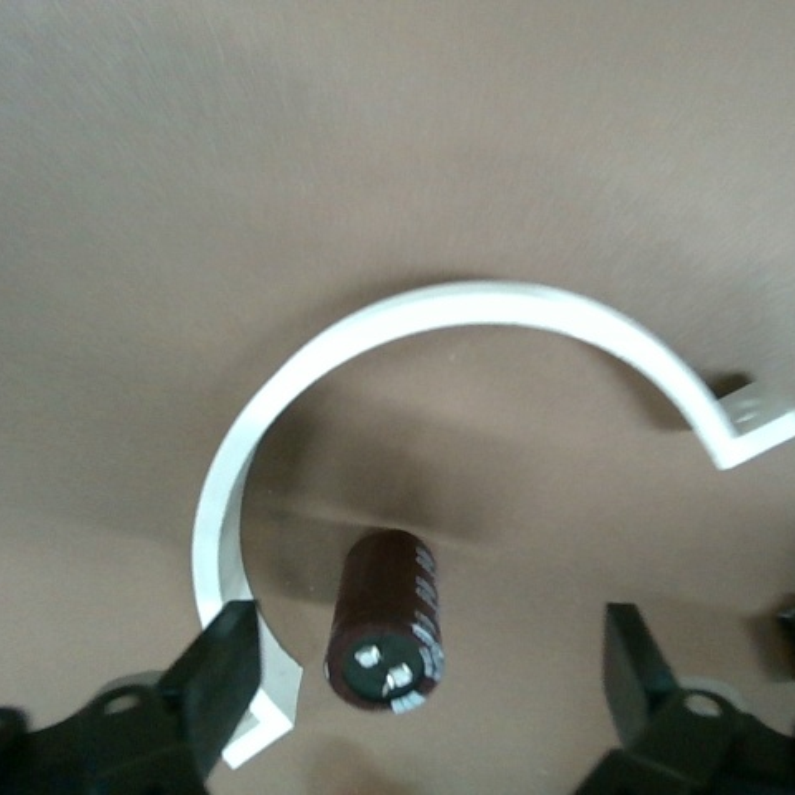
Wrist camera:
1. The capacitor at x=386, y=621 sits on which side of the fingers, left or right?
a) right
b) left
b)
